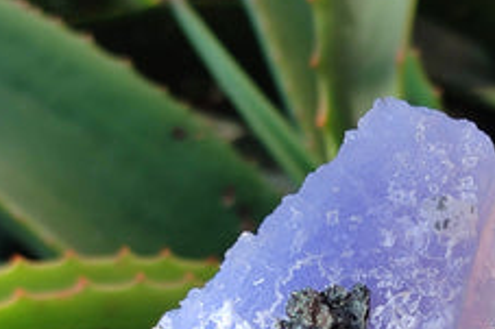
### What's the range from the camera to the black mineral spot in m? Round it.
about 0.25 m

